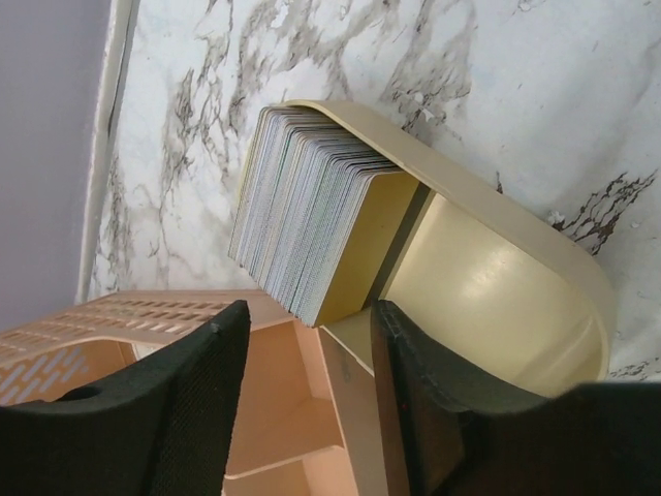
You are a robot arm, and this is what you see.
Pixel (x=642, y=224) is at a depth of 17.4 cm.
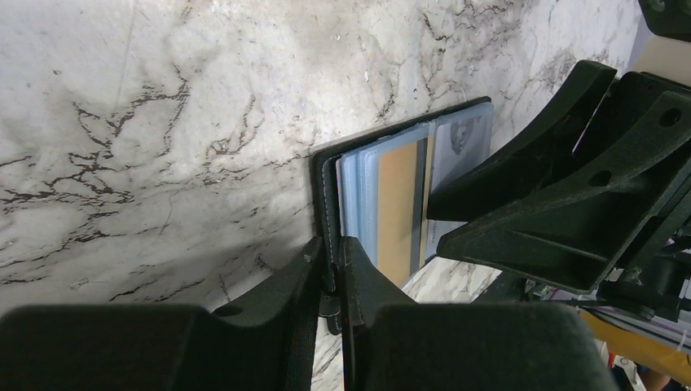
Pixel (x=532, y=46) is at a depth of 28.5 cm.
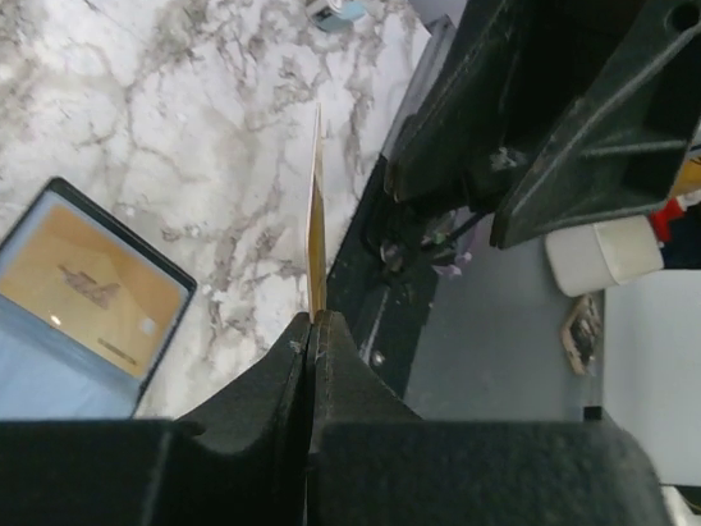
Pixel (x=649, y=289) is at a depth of 261.4 cm.
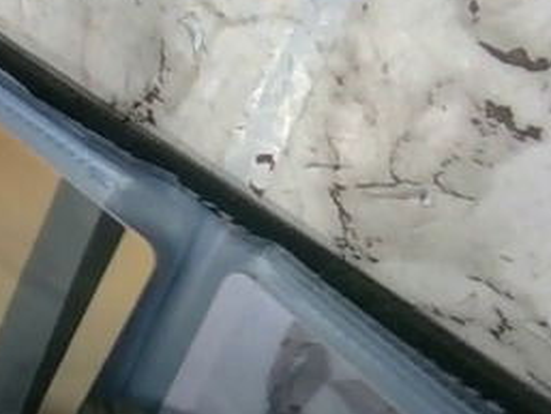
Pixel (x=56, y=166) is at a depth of 13.2 cm.
